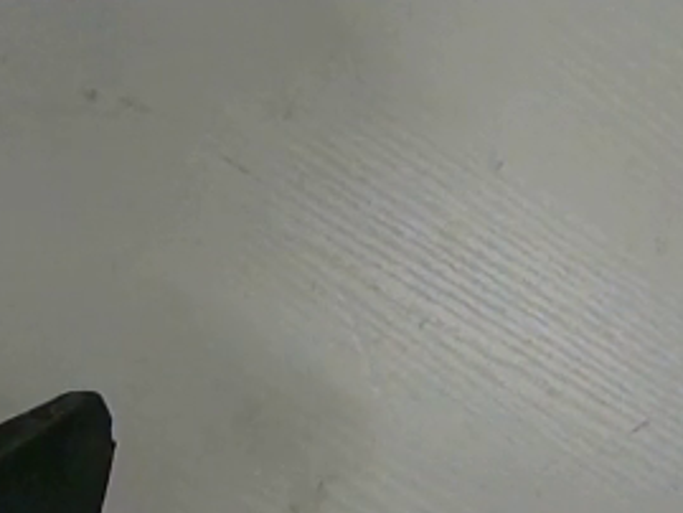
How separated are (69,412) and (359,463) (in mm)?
92

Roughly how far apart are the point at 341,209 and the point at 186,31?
4.9 centimetres

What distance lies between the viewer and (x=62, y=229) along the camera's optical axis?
0.205 meters

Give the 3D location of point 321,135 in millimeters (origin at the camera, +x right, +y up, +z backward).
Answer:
(-4, 26, -219)

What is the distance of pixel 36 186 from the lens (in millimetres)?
204

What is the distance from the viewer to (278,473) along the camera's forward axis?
0.214 m

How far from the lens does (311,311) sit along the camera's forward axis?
217mm

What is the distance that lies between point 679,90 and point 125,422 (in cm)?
15.3

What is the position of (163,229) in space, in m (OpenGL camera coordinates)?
(-0.036, 0.005, -0.210)

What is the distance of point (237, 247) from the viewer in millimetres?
214

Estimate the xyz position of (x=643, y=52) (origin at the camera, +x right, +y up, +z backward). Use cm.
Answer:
(7.5, 5.0, -24.0)

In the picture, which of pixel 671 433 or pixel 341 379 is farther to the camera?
pixel 671 433

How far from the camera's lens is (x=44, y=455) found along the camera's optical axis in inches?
5.14

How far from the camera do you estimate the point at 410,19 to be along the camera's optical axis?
8.85 inches

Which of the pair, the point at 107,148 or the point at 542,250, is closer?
the point at 107,148

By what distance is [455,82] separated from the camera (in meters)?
0.227

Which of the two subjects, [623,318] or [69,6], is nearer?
[69,6]

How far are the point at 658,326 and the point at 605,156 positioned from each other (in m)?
0.044

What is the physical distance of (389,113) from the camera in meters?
0.223

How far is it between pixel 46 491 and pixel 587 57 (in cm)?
16.3

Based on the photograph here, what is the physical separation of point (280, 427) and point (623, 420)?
0.278ft
